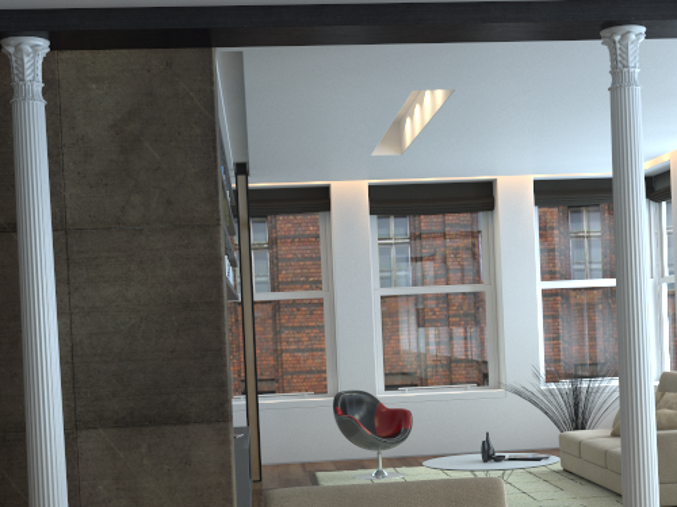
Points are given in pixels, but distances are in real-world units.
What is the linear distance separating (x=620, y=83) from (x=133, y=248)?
2.59 m

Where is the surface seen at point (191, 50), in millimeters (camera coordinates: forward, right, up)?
(6213, -740, 1020)

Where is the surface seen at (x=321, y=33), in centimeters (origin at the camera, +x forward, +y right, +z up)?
(597, -8, 107)

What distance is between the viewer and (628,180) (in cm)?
602

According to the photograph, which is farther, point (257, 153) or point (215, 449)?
point (257, 153)

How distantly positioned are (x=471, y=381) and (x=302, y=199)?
9.08 ft

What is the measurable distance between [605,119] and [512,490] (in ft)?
10.3

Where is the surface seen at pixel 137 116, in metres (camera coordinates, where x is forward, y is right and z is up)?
(6.17, -1.01, 0.68)

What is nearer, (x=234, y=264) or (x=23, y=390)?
(x=23, y=390)

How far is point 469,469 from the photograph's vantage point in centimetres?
834

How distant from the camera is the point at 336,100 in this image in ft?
27.2

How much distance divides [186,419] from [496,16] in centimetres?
252

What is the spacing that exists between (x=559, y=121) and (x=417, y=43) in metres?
3.07

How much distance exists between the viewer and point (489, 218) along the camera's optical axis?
530 inches

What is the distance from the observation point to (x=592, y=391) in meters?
11.9

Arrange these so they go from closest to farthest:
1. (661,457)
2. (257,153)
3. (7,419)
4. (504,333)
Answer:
(7,419) < (661,457) < (257,153) < (504,333)

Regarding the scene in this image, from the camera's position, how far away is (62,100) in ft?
20.2

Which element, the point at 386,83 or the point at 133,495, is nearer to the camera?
the point at 133,495

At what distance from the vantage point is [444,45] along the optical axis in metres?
6.77

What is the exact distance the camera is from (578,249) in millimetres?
13557

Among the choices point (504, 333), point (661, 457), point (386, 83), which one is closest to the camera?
point (386, 83)

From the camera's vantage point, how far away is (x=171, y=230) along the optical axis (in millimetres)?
6148

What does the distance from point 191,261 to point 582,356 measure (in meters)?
8.17
